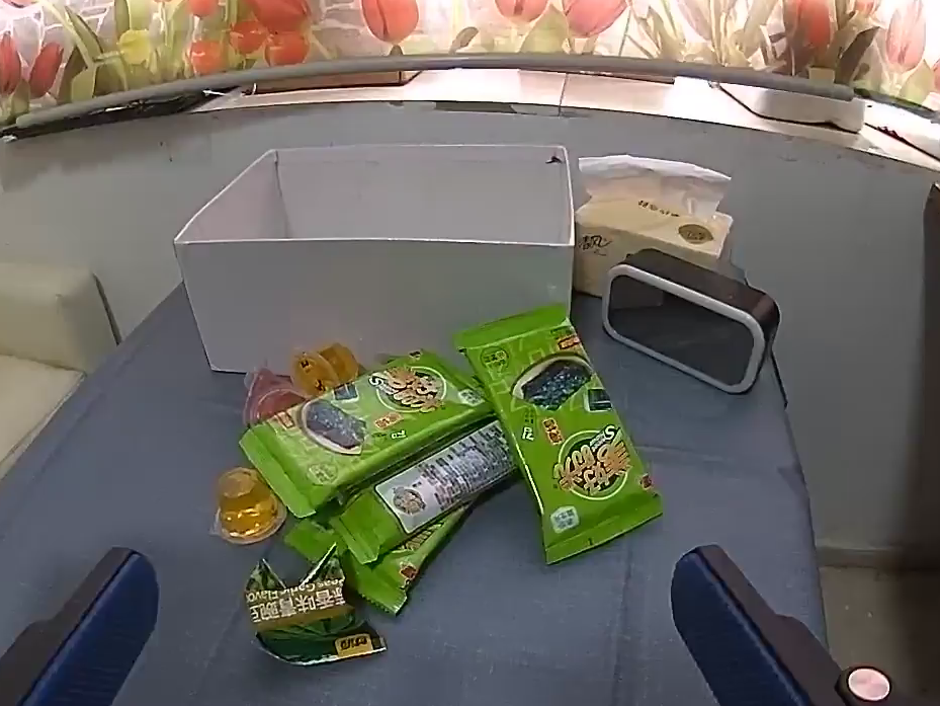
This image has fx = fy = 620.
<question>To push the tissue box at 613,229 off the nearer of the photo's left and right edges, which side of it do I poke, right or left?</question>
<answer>left</answer>
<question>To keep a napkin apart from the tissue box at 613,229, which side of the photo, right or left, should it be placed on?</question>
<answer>left</answer>
